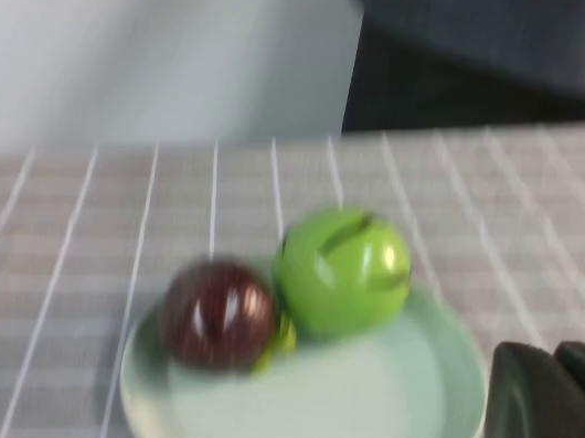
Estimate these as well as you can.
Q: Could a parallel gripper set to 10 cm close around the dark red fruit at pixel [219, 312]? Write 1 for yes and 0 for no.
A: 1
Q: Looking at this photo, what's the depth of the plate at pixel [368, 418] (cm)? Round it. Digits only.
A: 35
